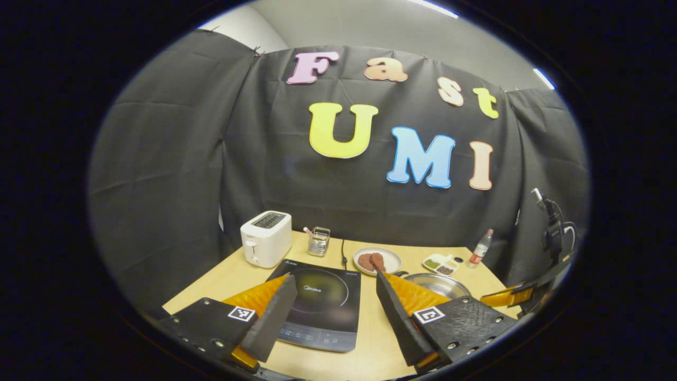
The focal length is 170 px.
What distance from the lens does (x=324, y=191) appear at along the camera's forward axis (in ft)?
2.866

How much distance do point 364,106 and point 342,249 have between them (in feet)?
2.705

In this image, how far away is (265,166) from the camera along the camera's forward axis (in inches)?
34.58

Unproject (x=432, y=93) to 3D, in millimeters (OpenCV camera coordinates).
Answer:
(552, -672, 693)

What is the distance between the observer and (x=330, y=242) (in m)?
0.838

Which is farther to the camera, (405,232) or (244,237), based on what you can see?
(405,232)

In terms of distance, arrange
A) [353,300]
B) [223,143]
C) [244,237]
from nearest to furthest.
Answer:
[353,300] → [244,237] → [223,143]

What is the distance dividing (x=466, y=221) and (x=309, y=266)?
3.100 ft

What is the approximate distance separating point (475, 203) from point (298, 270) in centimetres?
104.9

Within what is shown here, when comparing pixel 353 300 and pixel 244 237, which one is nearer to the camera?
pixel 353 300

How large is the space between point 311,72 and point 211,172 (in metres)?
0.893

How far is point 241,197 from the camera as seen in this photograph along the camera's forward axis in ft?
3.045

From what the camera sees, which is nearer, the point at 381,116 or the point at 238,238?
the point at 381,116

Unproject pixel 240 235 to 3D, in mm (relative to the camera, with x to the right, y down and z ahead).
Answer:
(-664, 312, 984)

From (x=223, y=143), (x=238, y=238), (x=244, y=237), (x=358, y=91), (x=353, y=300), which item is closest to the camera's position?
(x=353, y=300)

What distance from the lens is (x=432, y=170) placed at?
31.03 inches

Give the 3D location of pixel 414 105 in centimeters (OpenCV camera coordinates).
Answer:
(41.5, -55.7, 72.8)

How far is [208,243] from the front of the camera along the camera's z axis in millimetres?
740

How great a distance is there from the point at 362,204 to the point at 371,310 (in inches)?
23.09

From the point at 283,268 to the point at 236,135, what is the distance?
90.2 centimetres

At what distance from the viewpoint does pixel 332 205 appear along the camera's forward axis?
34.80 inches

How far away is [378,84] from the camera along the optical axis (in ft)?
2.381

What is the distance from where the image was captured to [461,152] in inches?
29.30
